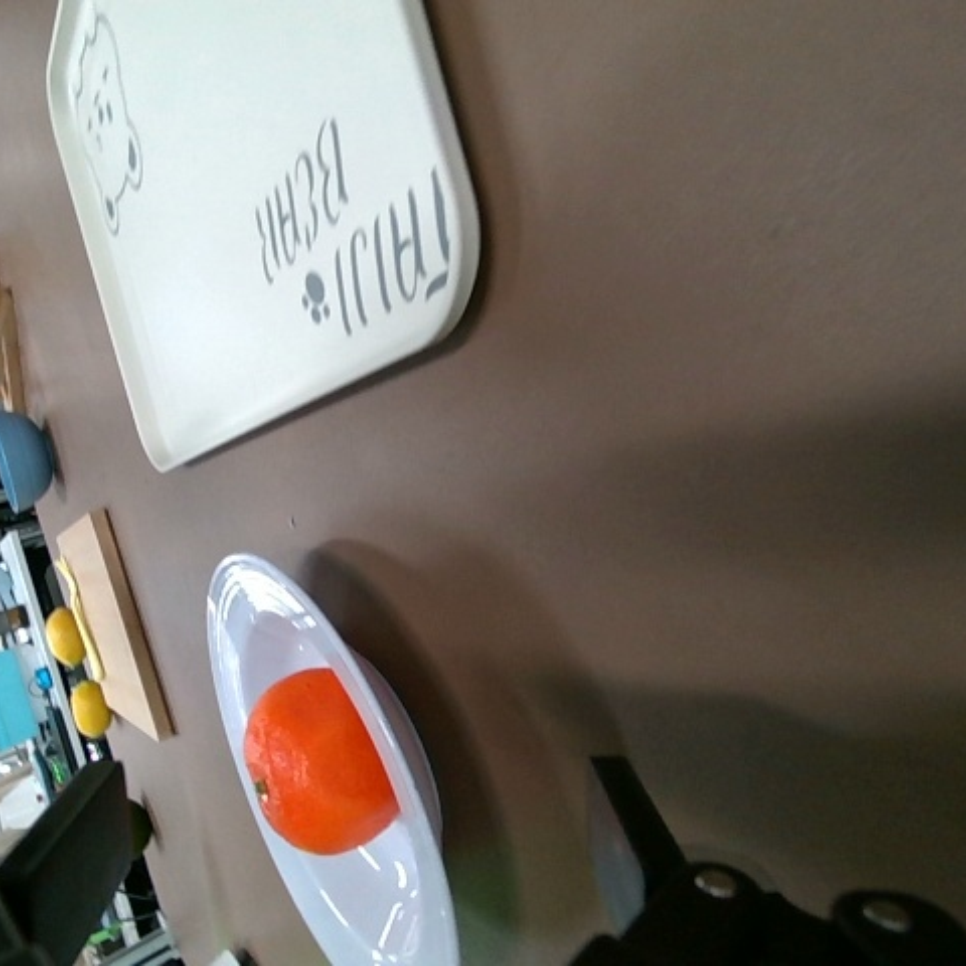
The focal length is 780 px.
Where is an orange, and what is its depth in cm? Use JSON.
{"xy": [314, 765], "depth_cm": 29.6}
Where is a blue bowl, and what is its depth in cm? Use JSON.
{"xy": [19, 443], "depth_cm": 97.3}
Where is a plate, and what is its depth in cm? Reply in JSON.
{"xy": [373, 904], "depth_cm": 36.7}
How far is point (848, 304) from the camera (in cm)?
13.9
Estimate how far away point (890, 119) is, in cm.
12.6
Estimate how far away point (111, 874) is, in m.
0.14
